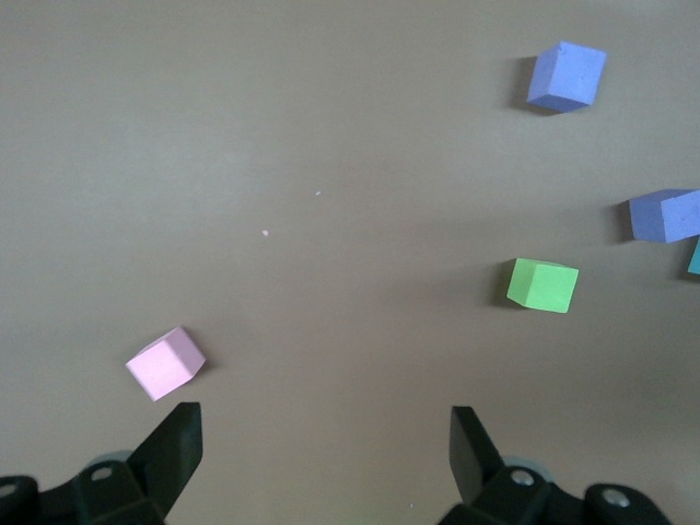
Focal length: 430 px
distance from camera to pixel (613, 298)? 25 inches
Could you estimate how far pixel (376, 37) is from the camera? 21 inches
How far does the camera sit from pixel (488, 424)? 26 inches
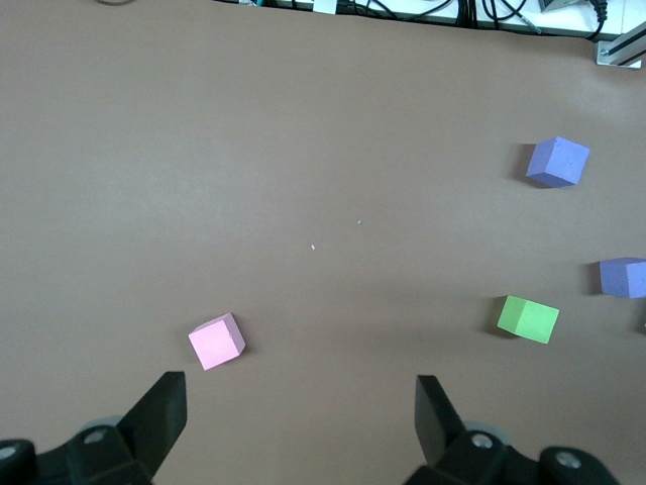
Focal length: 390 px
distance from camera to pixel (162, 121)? 26 inches
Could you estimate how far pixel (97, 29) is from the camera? 25 inches
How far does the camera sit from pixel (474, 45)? 27 inches
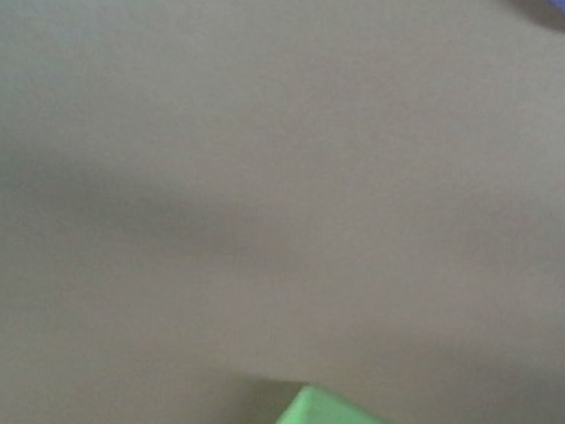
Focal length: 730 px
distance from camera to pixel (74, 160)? 14 inches
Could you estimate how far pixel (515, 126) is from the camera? 13 inches
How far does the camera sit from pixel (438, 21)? 12 inches
